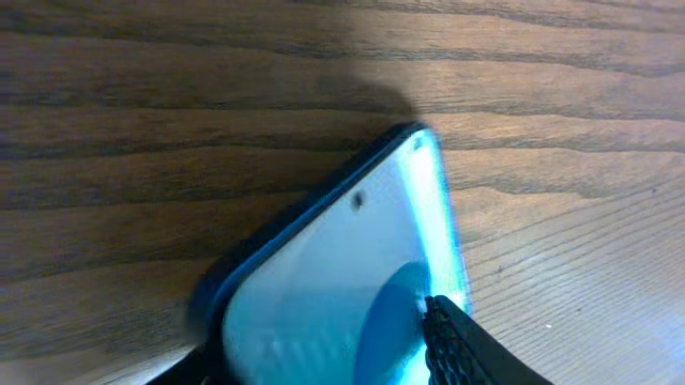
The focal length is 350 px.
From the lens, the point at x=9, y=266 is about 6.8 centimeters away.
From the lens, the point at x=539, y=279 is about 14.9 centimeters away.
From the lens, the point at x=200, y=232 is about 8.2 centimeters away.
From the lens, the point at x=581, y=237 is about 15.5 centimeters away.
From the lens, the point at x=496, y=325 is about 14.4 centimeters away.
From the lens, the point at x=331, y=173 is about 9.3 centimeters away.
